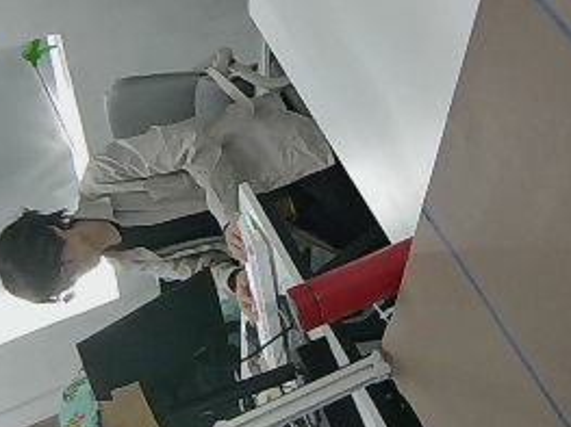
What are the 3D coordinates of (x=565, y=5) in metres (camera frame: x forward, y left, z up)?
(0.751, -0.215, 0.160)

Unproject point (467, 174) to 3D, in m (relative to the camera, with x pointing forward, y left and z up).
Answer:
(1.015, -0.186, 0.040)

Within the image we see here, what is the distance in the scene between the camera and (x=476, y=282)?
1.097m

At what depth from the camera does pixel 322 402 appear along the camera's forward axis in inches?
56.18

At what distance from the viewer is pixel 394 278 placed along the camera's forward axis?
138.0 centimetres

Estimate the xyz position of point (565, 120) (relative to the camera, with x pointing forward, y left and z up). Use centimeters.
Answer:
(81.2, -23.1, 7.7)

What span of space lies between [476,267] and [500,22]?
32.4 cm

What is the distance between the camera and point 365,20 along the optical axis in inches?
53.66

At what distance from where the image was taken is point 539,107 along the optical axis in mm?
844

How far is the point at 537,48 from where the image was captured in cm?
81.0

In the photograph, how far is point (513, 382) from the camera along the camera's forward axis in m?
1.102

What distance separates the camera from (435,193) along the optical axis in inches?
43.58

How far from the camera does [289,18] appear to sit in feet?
5.386
